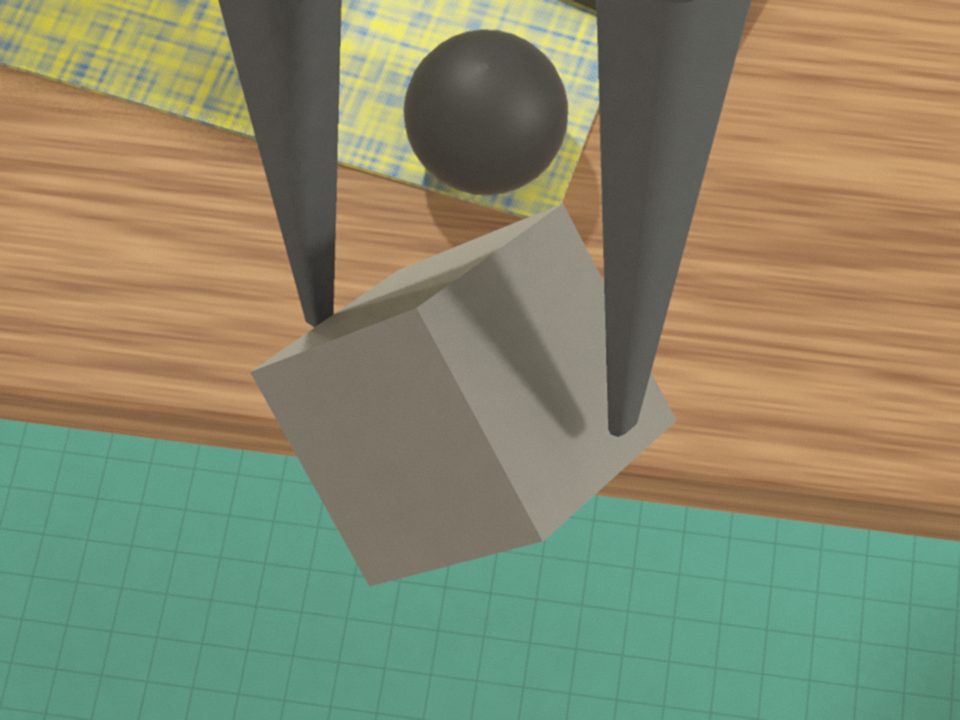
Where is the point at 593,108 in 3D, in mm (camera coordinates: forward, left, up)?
(802, -41, 90)

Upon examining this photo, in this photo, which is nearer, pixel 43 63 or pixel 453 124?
pixel 453 124

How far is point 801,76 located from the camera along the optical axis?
31.83 inches

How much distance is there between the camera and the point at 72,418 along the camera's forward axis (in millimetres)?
775

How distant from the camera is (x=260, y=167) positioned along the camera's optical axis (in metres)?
0.798

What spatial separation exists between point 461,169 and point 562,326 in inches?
12.57

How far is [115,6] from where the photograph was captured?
0.827 meters

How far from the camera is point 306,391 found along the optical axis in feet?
1.444

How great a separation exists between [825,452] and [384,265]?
0.165 metres

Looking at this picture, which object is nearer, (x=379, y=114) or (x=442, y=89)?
(x=442, y=89)

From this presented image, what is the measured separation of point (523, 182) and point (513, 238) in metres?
0.329

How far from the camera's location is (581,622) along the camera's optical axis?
1.517 metres

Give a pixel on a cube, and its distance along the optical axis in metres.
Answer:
(460,401), 0.417 metres

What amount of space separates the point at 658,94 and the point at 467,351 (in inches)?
2.72

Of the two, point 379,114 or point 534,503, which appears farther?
point 379,114

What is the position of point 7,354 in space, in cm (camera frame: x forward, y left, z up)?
(76.8, 16.2, 0.2)

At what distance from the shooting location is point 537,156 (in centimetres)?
75.4

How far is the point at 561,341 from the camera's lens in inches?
17.23
